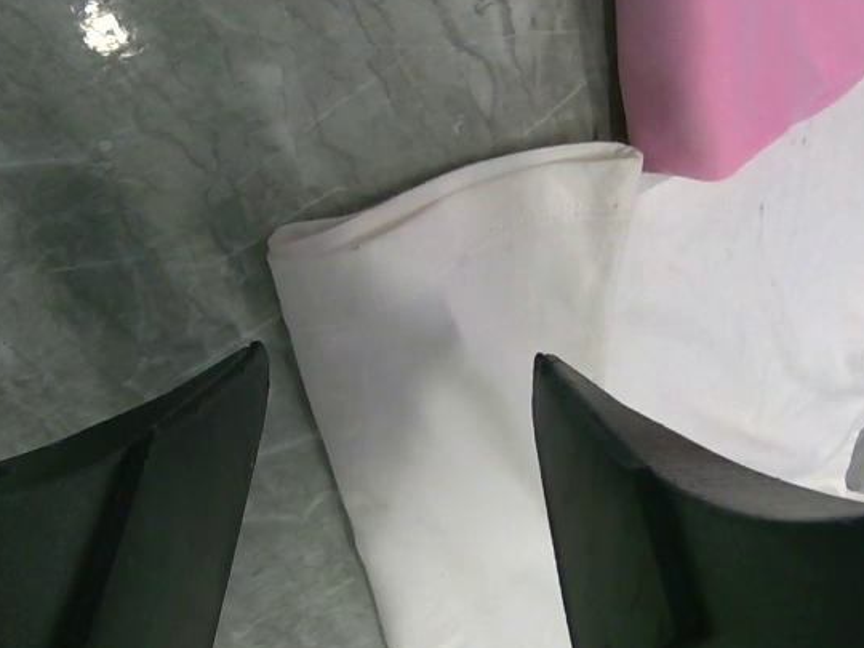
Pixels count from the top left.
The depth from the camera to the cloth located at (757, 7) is 17.6 centimetres.
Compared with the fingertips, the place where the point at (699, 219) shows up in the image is higher.
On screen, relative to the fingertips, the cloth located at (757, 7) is higher.
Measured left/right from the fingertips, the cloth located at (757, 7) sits 10.0 centimetres right.
